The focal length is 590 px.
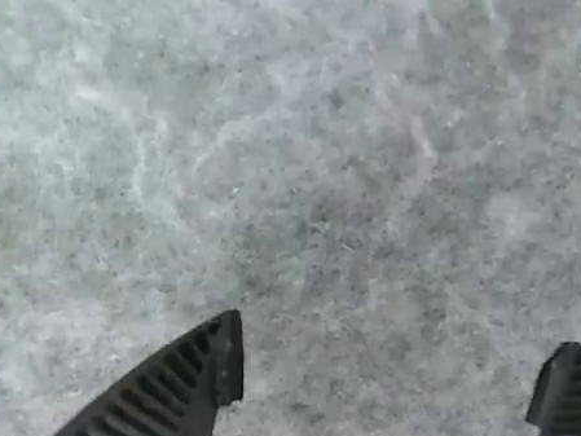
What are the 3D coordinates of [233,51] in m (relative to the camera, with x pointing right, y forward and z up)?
(-0.013, 0.135, 0.038)

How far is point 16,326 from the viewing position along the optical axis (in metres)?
0.14

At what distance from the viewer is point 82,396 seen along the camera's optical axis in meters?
0.14

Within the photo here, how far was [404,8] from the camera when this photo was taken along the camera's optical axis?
13.6cm

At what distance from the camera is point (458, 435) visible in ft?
0.49

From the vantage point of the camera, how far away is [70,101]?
134 mm

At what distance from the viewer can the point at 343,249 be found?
0.14 meters

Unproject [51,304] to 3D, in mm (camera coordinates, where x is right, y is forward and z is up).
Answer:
(-57, 138, -21)

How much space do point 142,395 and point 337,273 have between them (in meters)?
0.06

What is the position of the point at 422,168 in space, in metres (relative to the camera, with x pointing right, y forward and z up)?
(0.031, 0.141, 0.012)

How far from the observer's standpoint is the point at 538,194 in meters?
0.14

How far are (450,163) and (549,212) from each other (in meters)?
0.03

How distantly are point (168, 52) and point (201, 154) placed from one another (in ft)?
0.08

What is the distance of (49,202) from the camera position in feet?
0.45

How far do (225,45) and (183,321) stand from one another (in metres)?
0.07

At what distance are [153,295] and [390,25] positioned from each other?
0.08 metres

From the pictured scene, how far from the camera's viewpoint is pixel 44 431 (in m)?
0.14

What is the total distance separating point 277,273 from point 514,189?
0.197 feet
